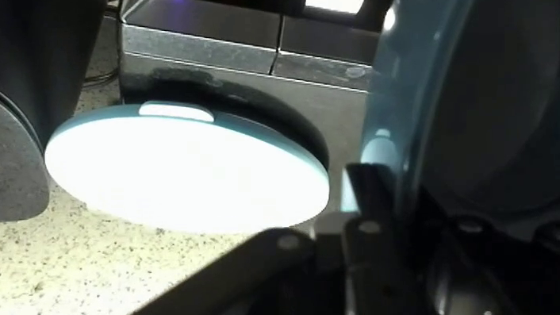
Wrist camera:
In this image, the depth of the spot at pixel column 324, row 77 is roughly 13.7 in.
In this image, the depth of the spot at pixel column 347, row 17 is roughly 13.2 in.
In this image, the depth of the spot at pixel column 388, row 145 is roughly 5.7 in.
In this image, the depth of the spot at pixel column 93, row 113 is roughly 15.1 in.
